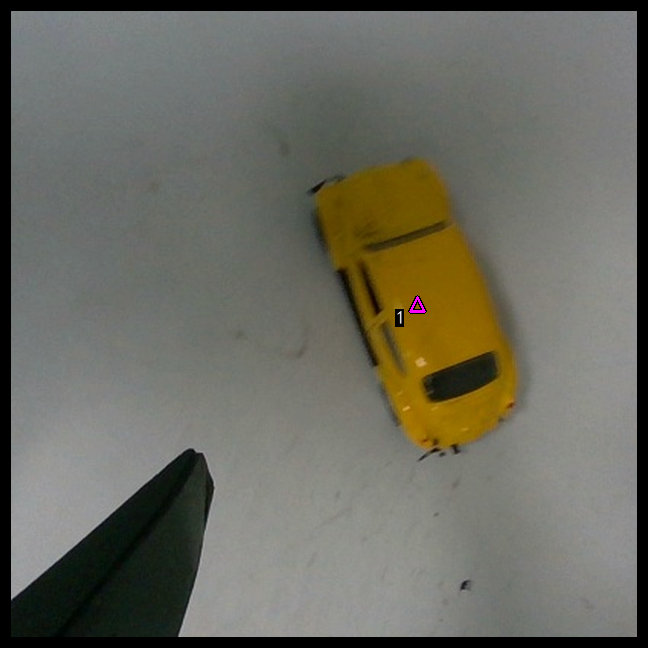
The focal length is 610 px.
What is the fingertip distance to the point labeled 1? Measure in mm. 97 mm
